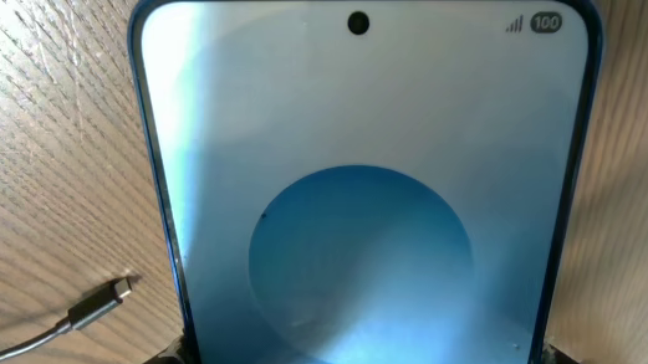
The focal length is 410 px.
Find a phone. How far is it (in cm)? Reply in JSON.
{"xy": [365, 124], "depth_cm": 7.0}
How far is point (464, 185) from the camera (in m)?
0.074
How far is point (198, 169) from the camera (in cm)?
7.4
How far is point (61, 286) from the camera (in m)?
0.182
